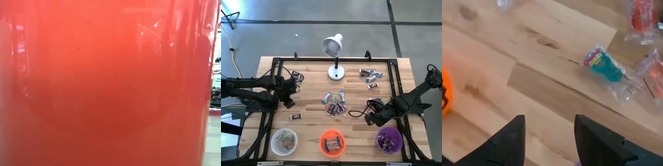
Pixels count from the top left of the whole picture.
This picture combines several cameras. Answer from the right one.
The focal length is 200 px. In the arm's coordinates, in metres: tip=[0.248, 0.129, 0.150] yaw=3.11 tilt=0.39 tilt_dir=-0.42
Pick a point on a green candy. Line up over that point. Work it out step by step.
Green candy: at (606, 66)
Spot straight below the gripper: (586, 79)
Offset right in the image ~ 0.022 m
Offset up in the image ~ 0.019 m
Image right, in the arm's axes = (cos(yaw), sin(yaw)) = (cos(3.11), sin(3.11)) = (-1.000, 0.032)
Image up, in the arm's axes = (-sin(yaw), cos(yaw)) = (-0.032, -1.000)
Move = offset right * image right + offset up * image up = 0.022 * (-1.000, 0.032) + 0.019 * (-0.032, -1.000) = (-0.023, -0.018) m
New position = tip + move = (0.248, 0.129) + (-0.023, -0.018) = (0.225, 0.111) m
Length of the move = sqrt((-0.023)**2 + (-0.018)**2) = 0.029 m
Lined up already (within 0.02 m)? 0.029 >= 0.02, so no
